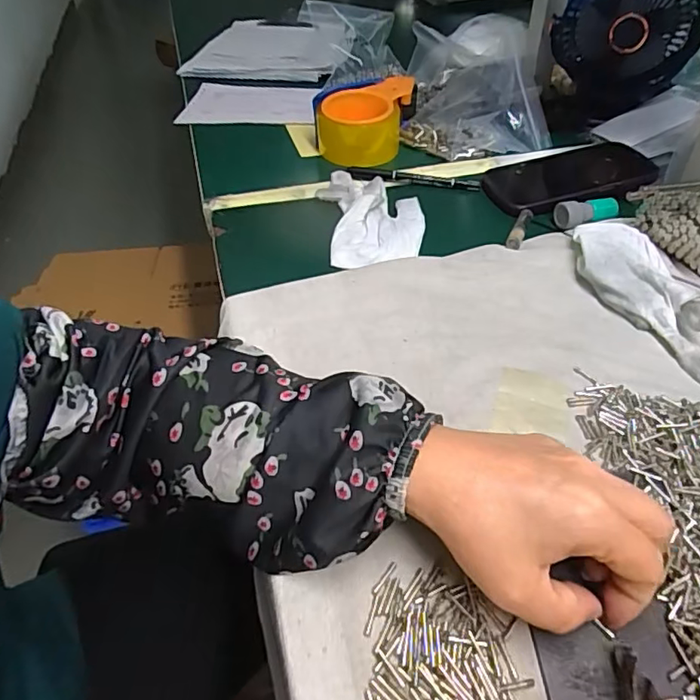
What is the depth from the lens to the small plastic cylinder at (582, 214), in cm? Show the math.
Edges: (552, 218), (619, 207)
Physical span parallel to the image plane ~ 6.4 cm
Span in the image = sqrt((619 - 552)**2 + (218 - 207)**2) = 68 px
Focal length ~ 540 px
Distance = focal length * physical span / span in the image = 540 * 6.4 / 68 = 50.8 cm
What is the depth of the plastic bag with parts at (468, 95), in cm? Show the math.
Edges: (403, 131), (548, 131)
Physical span parallel to the image plane ~ 18.0 cm
Span in the image = 548 - 403 = 145 px
Distance = focal length * physical span / span in the image = 540 * 18.0 / 145 = 67.0 cm
